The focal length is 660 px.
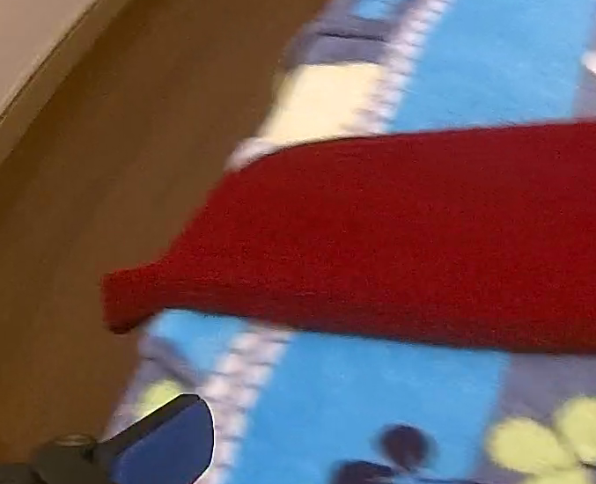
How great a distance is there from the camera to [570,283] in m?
0.310

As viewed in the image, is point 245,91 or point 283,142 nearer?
point 283,142

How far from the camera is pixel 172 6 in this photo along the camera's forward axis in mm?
1311

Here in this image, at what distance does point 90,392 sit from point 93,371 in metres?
0.030

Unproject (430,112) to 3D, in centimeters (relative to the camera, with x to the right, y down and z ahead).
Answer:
(8.1, -8.2, 40.1)

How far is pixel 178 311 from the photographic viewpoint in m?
0.352

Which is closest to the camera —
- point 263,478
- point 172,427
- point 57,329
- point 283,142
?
point 172,427

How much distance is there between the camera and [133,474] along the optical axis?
4.16 inches

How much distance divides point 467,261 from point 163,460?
0.240m

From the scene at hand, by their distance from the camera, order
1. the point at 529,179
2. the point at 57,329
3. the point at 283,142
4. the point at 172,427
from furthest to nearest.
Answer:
the point at 57,329
the point at 283,142
the point at 529,179
the point at 172,427

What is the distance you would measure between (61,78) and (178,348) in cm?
104.5

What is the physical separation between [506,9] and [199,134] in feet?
2.385

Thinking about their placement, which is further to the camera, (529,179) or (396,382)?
(529,179)

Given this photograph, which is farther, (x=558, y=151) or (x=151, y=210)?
(x=151, y=210)

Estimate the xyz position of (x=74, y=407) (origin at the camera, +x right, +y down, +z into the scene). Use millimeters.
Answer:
(-324, 228, 874)

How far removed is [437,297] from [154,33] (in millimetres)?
1115

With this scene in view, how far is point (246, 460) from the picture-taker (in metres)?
0.303

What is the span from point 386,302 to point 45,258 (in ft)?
2.737

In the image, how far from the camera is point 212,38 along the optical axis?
1232 mm

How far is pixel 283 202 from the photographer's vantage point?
0.368m

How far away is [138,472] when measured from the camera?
10.7cm

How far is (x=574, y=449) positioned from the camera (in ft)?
0.914

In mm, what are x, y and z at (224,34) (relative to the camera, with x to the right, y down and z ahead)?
(-152, -399, 1232)
